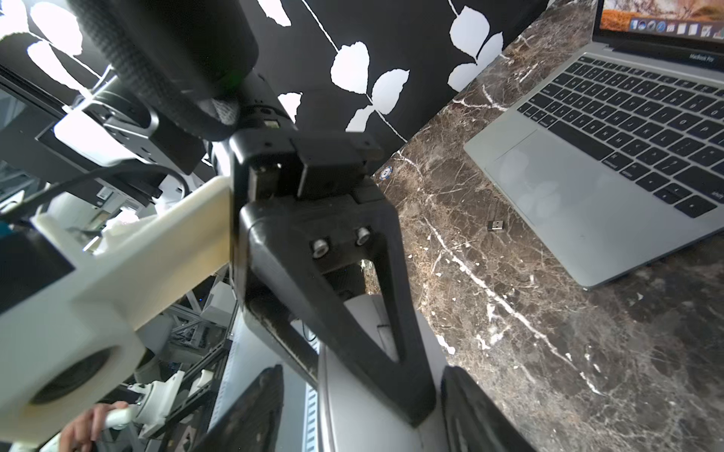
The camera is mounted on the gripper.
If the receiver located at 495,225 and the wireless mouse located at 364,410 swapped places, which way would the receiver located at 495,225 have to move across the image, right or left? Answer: Left
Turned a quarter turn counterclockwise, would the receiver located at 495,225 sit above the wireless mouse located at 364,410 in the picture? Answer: Yes
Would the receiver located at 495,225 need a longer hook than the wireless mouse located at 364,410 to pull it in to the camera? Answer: Yes
